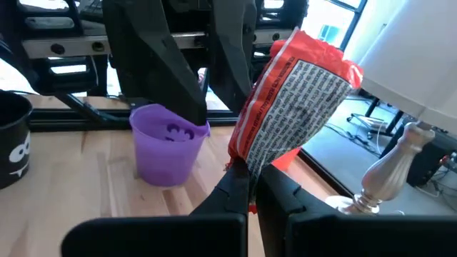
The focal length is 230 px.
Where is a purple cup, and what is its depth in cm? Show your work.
Position in the image: (168, 145)
Endpoints: (133, 136), (196, 159)
Size in pixels = sqrt((196 - 133)**2 + (159 - 136)**2) = 67 px
Physical size ~ 12.1 cm
Distance = focal length * physical size / size in pixels = 230 * 12.1 / 67 = 41.5 cm
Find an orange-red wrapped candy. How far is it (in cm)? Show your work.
Position in the image: (300, 96)
Endpoints: (270, 163), (327, 43)
Size in pixels = sqrt((327 - 270)**2 + (163 - 43)**2) = 133 px
Physical size ~ 5.0 cm
Distance = focal length * physical size / size in pixels = 230 * 5.0 / 133 = 8.6 cm
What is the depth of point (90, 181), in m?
0.42
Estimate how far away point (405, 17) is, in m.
0.29
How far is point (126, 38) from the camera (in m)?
0.12
